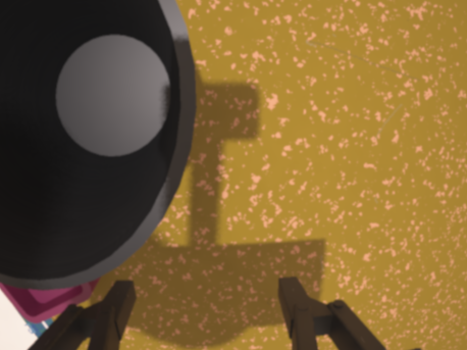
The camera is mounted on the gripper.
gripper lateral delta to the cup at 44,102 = Left by 7.5 centimeters.
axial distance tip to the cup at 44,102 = 1.2 centimeters.
